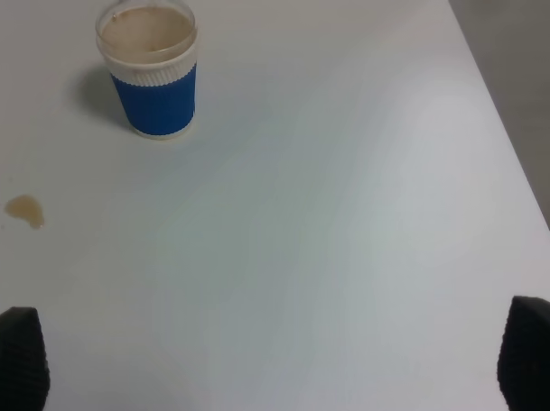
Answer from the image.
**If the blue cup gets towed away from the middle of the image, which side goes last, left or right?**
right

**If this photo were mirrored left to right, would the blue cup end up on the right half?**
yes

